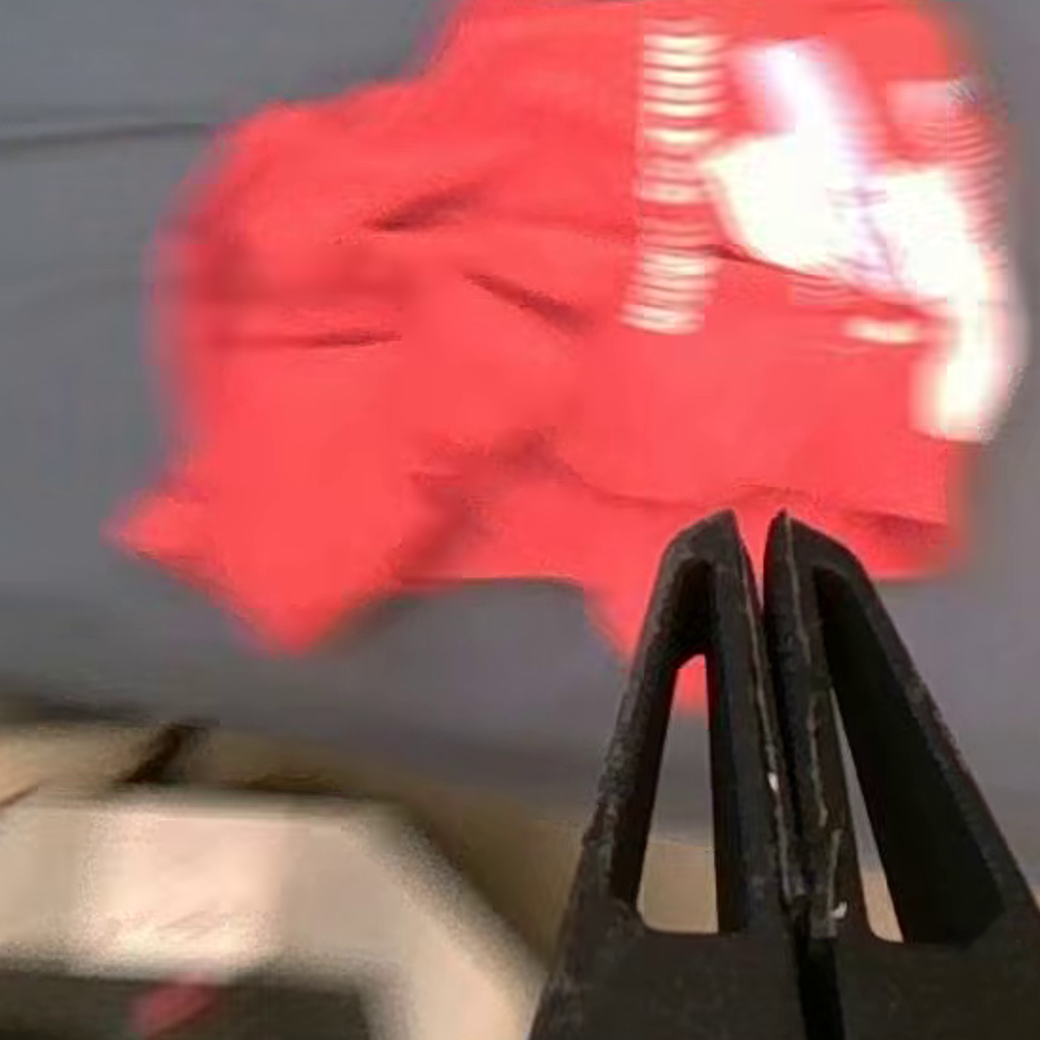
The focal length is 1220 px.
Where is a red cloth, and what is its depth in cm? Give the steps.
Pixel: (514, 357)
Edge pixels: (160, 309), (1012, 309)
Size in the image = 1012 - 160 = 852 px
Real size ≈ 29.1 cm
Distance from the camera = focal length * real size / size in the image = 1220 * 29.1 / 852 = 41.7 cm
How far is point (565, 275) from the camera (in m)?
0.399
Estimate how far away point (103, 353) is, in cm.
44.0
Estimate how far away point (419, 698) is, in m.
0.477
